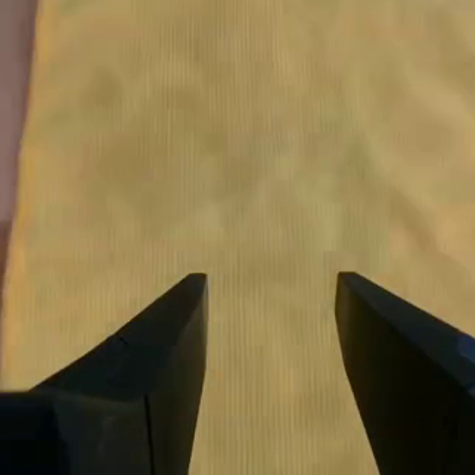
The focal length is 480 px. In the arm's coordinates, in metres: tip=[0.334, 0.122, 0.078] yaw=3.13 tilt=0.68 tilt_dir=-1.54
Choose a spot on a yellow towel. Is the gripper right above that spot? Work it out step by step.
Yellow towel: pixel (373, 108)
Spot straight below the gripper: (258, 327)
Error right in the picture ≈ 0.055 m
Error up in the picture ≈ 0.100 m
Picture right, in the arm's axes = (cos(yaw), sin(yaw)) = (cos(3.13), sin(3.13)) = (-1.000, 0.012)
Picture up, in the arm's axes = (-sin(yaw), cos(yaw)) = (-0.012, -1.000)
Move = error right · picture right + error up · picture up = 0.055 · (-1.000, 0.012) + 0.100 · (-0.012, -1.000) = (-0.056, -0.099) m
Target = tip + move = (0.334, 0.122) + (-0.056, -0.099) = (0.278, 0.023) m
Distance to move = √((-0.056)² + (-0.099)²) = 0.114 m
Lined up (within 0.02 m)? 0.114 ≥ 0.02, so no
